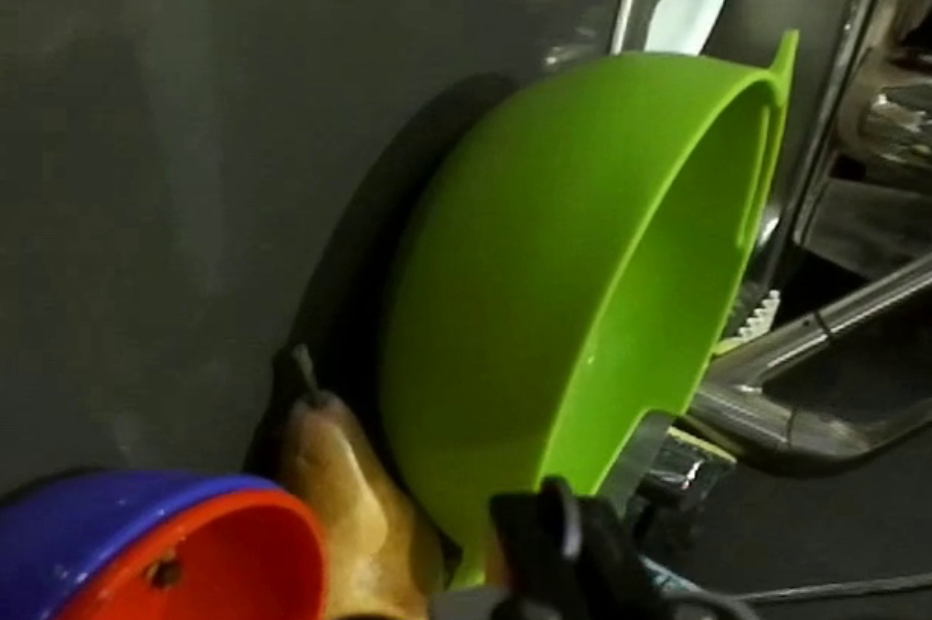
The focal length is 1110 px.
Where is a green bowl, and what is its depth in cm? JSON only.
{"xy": [575, 251], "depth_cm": 28.9}
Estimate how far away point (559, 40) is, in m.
0.42
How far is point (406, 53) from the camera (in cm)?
33.2
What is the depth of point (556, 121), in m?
0.32
